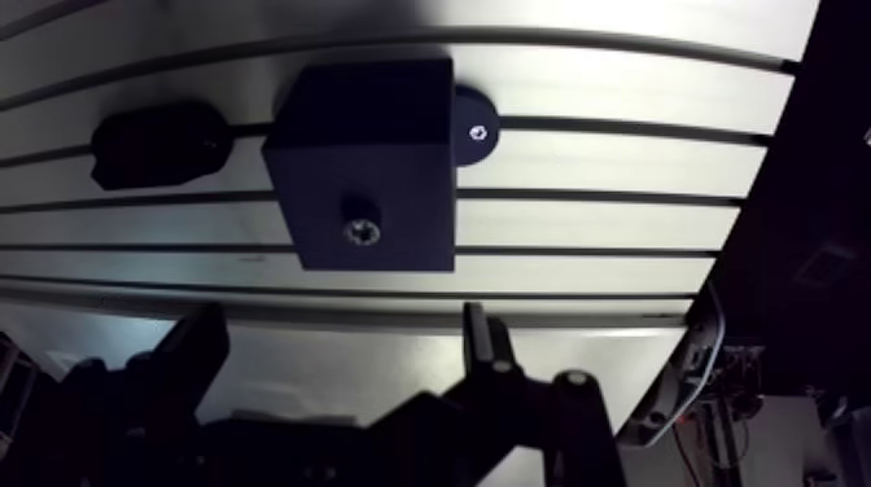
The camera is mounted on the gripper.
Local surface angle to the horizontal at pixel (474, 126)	18°
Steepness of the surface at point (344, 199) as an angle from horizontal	2°
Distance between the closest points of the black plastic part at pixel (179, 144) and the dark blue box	2.3 in
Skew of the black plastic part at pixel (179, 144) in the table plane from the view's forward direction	84°
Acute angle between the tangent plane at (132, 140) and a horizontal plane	37°
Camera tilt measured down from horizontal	42°
